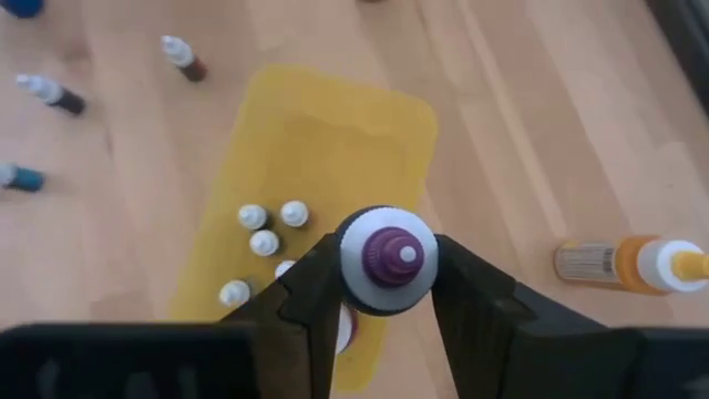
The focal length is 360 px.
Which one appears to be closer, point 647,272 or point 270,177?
point 647,272

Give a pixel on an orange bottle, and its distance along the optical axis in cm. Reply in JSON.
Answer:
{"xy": [626, 264], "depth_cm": 20.0}

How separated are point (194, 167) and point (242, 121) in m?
0.05

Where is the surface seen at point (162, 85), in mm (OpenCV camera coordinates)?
(-166, -98, 304)

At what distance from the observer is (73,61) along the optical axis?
0.31 metres

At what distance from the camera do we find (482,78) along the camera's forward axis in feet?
0.97

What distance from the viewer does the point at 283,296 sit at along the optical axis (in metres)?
0.07

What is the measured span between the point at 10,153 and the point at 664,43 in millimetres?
556

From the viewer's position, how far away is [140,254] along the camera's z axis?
280 mm

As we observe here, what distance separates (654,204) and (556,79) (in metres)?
0.12

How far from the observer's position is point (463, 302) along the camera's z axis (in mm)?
81

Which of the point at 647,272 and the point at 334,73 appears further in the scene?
the point at 334,73

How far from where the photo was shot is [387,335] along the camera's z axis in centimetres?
26.6

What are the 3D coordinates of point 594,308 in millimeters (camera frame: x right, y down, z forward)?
(179, 81, 266)

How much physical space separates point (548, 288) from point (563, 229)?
47mm

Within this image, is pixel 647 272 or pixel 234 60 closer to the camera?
pixel 647 272

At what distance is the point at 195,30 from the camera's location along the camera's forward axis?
0.31 metres

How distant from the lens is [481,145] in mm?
288
